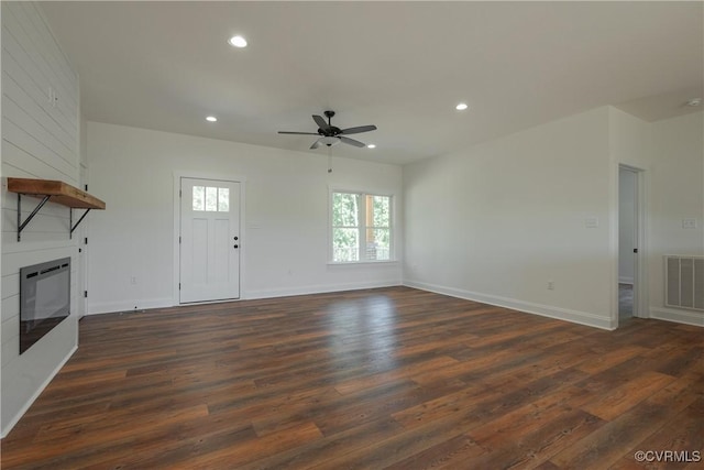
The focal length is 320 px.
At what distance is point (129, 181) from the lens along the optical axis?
15.7ft

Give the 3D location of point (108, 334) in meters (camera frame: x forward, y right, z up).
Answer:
(3.64, -2.77, -1.12)

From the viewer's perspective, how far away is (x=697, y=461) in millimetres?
1616

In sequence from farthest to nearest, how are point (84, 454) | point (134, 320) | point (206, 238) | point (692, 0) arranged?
point (206, 238) → point (134, 320) → point (692, 0) → point (84, 454)

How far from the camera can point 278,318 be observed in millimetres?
4328

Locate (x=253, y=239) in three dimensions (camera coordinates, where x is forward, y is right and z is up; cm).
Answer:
(565, -174, -8)

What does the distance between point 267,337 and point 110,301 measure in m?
2.80

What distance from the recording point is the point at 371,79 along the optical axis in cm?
328

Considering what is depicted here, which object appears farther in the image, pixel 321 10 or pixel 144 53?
pixel 144 53

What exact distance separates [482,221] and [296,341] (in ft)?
12.3

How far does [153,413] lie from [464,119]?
4.55 meters

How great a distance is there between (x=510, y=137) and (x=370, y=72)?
2969mm

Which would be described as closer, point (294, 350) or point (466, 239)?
point (294, 350)

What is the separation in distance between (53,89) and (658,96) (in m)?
5.95

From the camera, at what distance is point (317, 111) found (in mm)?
4086

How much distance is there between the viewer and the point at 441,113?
418cm

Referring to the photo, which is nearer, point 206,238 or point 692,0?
point 692,0

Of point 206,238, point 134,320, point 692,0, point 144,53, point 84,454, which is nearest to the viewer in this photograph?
point 84,454

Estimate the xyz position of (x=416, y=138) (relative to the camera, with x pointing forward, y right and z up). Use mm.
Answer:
(5215, 1048, 1576)

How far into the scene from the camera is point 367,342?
334cm

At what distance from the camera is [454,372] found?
8.59 feet

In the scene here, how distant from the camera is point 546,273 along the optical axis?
14.9 feet

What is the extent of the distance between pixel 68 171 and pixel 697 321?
7181 mm
